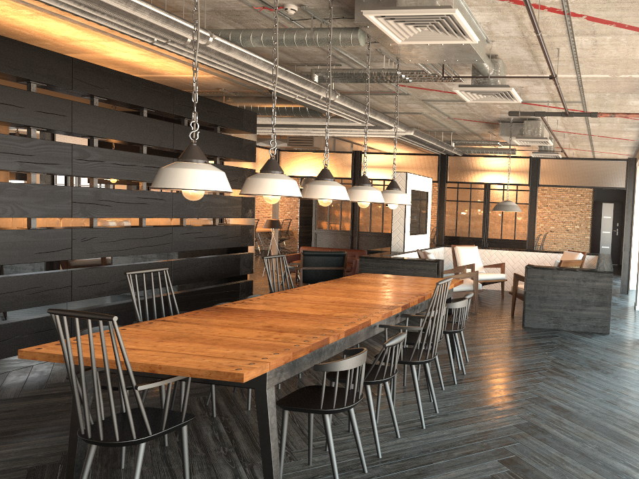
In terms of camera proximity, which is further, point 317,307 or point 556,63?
point 556,63

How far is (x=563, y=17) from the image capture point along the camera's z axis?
4.14m

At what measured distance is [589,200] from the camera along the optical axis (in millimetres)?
14634

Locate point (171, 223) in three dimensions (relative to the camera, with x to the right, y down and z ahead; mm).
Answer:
(-1853, -203, 8533)

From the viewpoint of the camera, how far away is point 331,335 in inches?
129

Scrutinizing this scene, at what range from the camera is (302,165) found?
1340 centimetres

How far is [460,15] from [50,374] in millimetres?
4485

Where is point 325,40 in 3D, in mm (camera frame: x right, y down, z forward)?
(61, -1626, 4851)

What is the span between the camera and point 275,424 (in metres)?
2.87

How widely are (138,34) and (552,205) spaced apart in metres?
12.9

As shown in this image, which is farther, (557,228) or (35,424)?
(557,228)

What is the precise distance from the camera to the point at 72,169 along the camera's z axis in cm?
611

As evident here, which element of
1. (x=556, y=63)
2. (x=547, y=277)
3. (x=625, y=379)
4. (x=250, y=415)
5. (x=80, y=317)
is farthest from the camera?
(x=547, y=277)

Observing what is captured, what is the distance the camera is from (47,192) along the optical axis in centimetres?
592

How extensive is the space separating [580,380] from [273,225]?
864 centimetres

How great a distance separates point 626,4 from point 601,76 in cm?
216

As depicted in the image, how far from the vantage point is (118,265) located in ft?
21.7

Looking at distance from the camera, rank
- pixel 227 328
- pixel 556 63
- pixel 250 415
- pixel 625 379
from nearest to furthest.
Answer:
pixel 227 328 → pixel 250 415 → pixel 625 379 → pixel 556 63

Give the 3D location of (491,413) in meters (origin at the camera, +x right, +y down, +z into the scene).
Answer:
(1.25, 1.31, 4.06)

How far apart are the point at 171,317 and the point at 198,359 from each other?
3.59 feet

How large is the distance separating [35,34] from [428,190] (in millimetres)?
5704

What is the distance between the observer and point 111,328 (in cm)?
267

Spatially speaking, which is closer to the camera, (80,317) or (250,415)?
(80,317)
